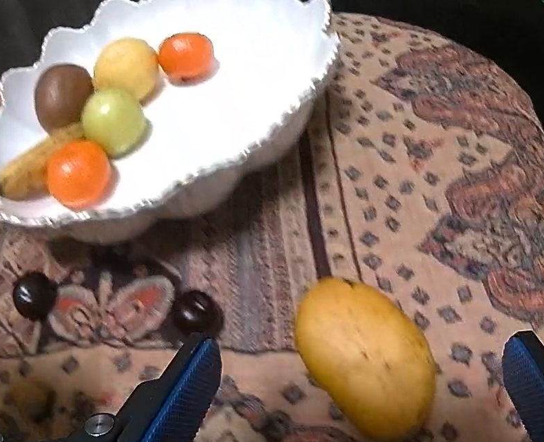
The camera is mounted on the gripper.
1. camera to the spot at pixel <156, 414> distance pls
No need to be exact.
Maybe 3 in.
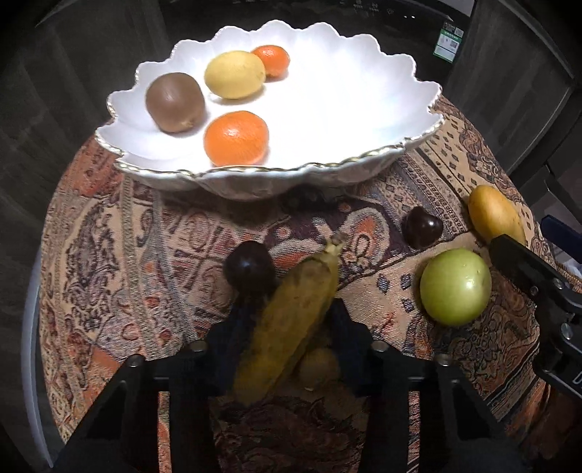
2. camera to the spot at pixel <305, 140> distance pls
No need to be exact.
Maybe 7 in.
